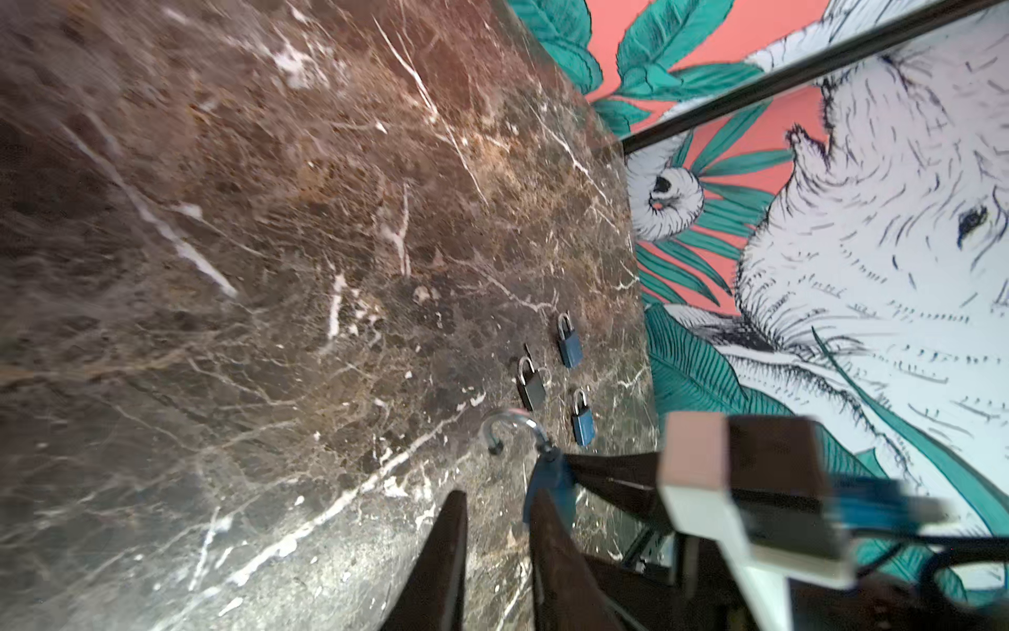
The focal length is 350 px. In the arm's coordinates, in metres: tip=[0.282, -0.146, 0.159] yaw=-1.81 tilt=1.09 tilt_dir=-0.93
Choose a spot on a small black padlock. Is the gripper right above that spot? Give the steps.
Small black padlock: at (530, 379)
Going straight down, the gripper lands at: (266, 466)
Gap right in the picture ≈ 0.235 m
Gap up in the picture ≈ 0.055 m
Picture right, in the arm's axes = (cos(yaw), sin(yaw)) = (cos(-1.81), sin(-1.81)) = (-0.237, -0.972)
Picture up, in the arm's axes = (-sin(yaw), cos(yaw)) = (0.972, -0.237)
Move = gap right × picture right + gap up × picture up = 0.235 × (-0.237, -0.972) + 0.055 × (0.972, -0.237) = (-0.002, -0.241) m
Goal = tip + move = (0.282, -0.146) + (-0.002, -0.241) = (0.280, -0.387) m
Length of the move = √((-0.002)² + (-0.241)²) = 0.241 m
Lined up (within 0.02 m)? 0.241 ≥ 0.02, so no
